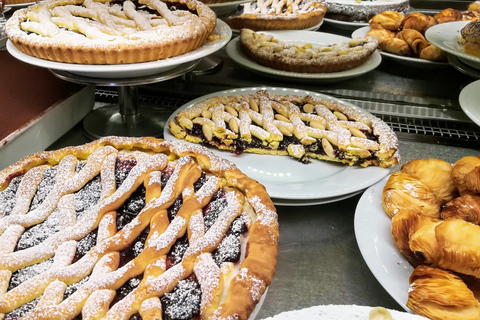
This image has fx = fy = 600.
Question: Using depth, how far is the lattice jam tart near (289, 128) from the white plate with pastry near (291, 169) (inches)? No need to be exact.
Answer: The distance is about 2 inches.

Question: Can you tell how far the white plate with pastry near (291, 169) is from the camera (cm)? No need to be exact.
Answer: Roughly 71 centimeters.

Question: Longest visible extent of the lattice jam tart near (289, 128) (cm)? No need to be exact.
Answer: Best guess, 28 centimeters.

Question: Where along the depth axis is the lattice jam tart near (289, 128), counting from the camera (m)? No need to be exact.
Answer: It's 0.74 meters away.

